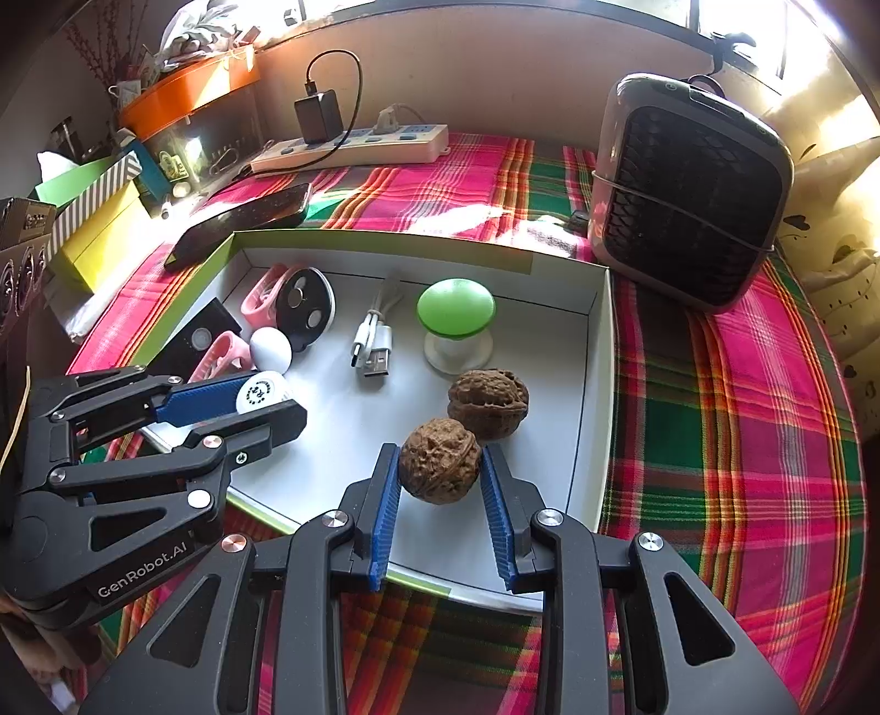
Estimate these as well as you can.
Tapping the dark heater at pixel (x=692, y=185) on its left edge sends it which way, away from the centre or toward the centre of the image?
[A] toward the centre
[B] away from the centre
B
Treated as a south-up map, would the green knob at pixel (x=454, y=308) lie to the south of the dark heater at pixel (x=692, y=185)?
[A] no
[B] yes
A
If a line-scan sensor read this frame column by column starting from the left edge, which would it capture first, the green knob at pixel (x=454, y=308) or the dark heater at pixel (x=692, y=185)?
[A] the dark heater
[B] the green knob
B
